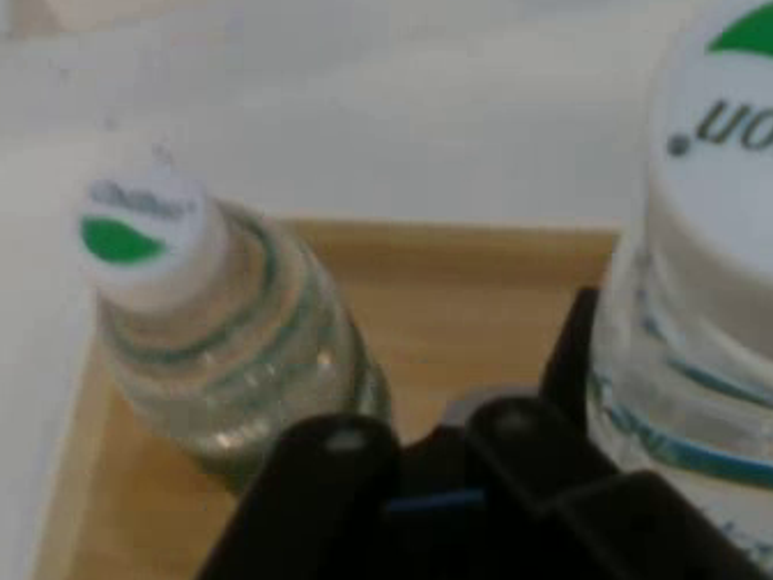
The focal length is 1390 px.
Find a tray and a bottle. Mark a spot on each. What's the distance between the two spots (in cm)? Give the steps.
Tray: pixel (458, 307), depth ≈ 48.3 cm
Bottle: pixel (228, 337), depth ≈ 32.3 cm
Difference across the image ≈ 4.7 cm
Depth difference = 48.3 − 32.3 = 16.0 cm
Straight-line distance = √(difference across the image² + depth difference²) = √(4.7² + 16.0²) = 16.7 cm
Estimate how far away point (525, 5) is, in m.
0.544
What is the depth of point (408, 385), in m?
0.471
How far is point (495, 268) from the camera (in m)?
0.488
